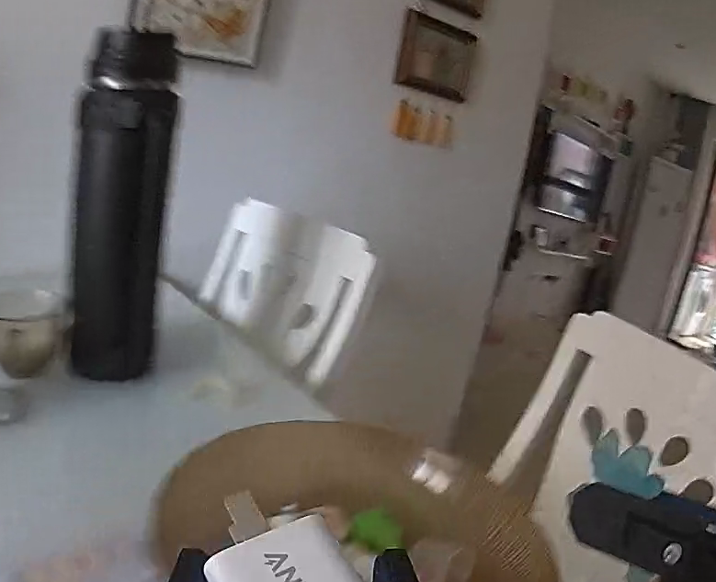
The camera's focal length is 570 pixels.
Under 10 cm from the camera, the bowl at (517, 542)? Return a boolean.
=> False
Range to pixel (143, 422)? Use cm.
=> 52.0 cm.
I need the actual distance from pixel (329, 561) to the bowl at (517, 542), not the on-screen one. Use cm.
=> 31.2 cm.
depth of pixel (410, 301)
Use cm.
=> 156.1 cm.
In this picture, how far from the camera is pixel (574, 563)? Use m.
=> 0.643 m.
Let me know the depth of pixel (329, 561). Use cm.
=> 10.6 cm.
